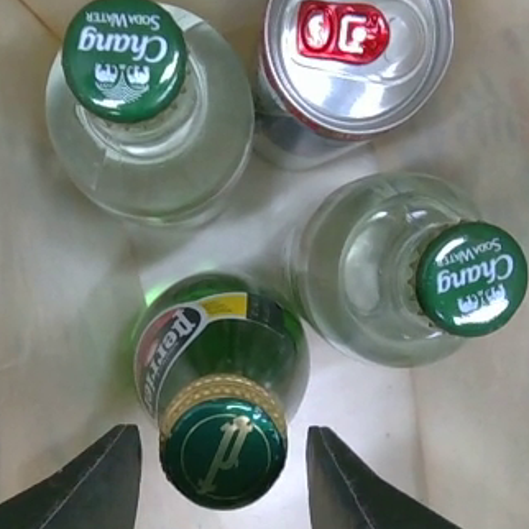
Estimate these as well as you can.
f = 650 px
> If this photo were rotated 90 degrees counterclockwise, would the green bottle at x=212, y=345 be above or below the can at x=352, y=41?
Below.
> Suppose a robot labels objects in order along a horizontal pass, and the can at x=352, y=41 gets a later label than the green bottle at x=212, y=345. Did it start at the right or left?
Left.
